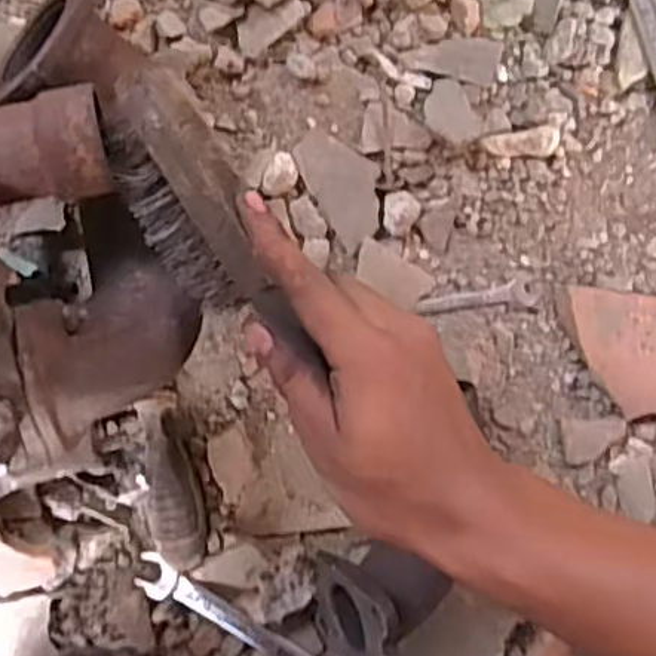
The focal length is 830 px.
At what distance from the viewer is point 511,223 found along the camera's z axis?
0.51 meters

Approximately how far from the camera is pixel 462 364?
510 millimetres

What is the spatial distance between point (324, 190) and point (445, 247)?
8.3 centimetres

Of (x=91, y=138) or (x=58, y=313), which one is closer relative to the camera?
(x=91, y=138)

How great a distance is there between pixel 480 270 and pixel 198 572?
24.2 centimetres

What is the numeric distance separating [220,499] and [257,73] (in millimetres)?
250

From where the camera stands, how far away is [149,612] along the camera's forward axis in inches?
20.00

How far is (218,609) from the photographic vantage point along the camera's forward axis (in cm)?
51.4

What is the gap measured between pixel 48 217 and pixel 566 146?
314mm

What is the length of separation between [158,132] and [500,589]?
23.6 centimetres

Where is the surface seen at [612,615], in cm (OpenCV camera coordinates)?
(10.8, 10.7, 33.9)

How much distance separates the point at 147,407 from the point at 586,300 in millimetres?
267

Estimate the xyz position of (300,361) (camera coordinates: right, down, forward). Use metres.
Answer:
(-0.012, 0.014, 0.372)

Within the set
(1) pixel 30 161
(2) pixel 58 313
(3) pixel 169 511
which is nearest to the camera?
(1) pixel 30 161

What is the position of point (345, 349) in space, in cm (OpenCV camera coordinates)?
(0.7, 0.8, 35.8)

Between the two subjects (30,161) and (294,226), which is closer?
(30,161)

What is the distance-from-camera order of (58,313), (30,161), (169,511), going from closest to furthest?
(30,161) < (58,313) < (169,511)

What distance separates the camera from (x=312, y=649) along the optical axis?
52.0cm

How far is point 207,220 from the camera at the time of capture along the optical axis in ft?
1.20

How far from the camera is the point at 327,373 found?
1.218ft

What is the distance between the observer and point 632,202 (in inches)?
20.21

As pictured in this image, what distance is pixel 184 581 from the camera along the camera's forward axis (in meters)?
0.51

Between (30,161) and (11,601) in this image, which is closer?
(30,161)
